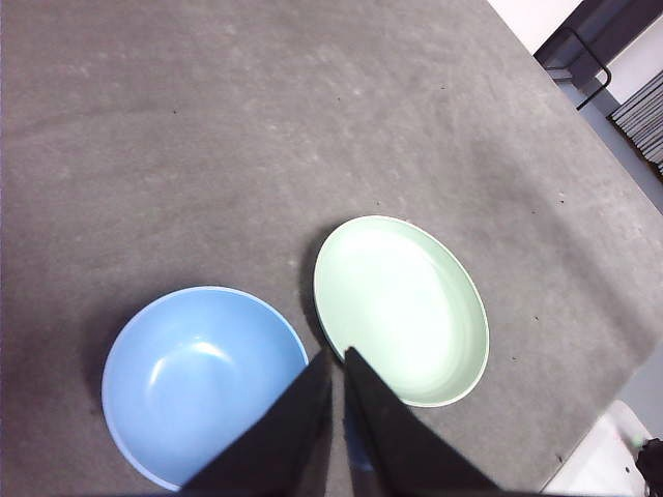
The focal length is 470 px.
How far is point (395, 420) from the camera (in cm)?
8.4
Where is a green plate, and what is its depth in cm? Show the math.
Position in the image: (397, 299)
Edges: (319, 253), (485, 363)
Apparent size = √((485 - 319)² + (363 - 253)²) = 199 px
Actual size ≈ 19.7 cm
Depth = focal length × actual size / apparent size = 470 × 19.7 / 199 = 46.5 cm
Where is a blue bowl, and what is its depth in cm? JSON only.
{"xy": [199, 364], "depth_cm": 35.9}
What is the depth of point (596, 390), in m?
0.557
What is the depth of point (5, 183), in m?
0.368
